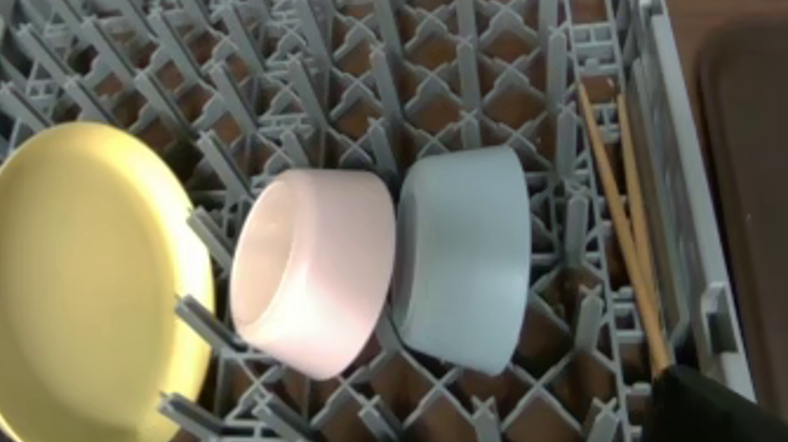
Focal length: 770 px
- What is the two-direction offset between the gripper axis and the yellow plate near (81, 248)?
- 11.7 centimeters to the left / 16.8 centimeters down.
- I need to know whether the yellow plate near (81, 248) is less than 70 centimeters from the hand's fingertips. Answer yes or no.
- Yes.
